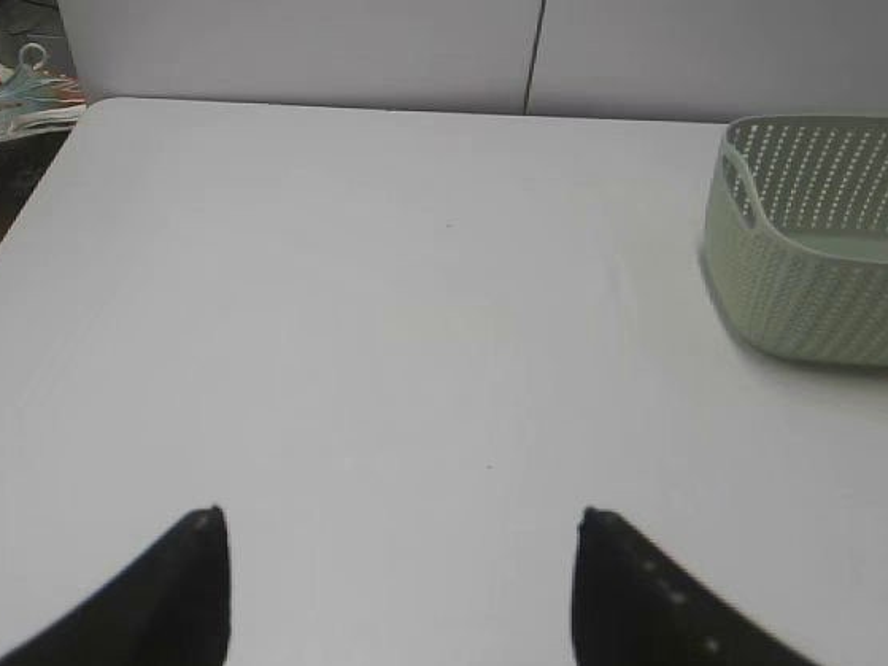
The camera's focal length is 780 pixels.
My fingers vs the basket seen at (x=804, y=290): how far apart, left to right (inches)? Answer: Right 9.0 in.
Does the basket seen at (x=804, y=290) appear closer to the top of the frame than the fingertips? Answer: Yes.
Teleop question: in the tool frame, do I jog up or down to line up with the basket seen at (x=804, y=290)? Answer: Down.
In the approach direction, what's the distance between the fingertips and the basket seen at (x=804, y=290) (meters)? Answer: 0.324 m.
